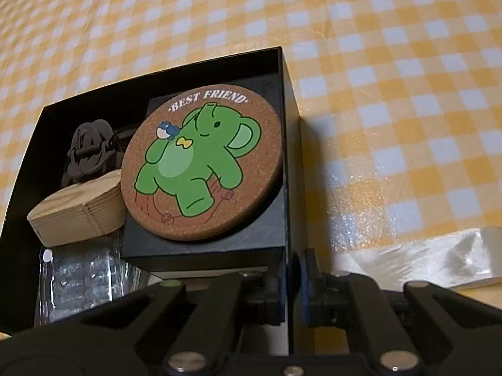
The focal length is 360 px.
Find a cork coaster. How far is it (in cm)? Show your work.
Location: (201, 163)
Endpoints: (141, 225), (263, 98)
Size in pixels = √((263 - 141)² + (225 - 98)²) = 176 px
Actual size ≈ 9.6 cm
Depth = focal length × actual size / size in pixels = 360 × 9.6 / 176 = 19.6 cm
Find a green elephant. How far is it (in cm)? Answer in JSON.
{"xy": [214, 135], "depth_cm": 19.3}
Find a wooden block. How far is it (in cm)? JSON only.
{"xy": [90, 209], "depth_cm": 18.3}
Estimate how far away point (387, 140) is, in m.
0.237
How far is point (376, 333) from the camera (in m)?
0.064
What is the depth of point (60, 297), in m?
0.193
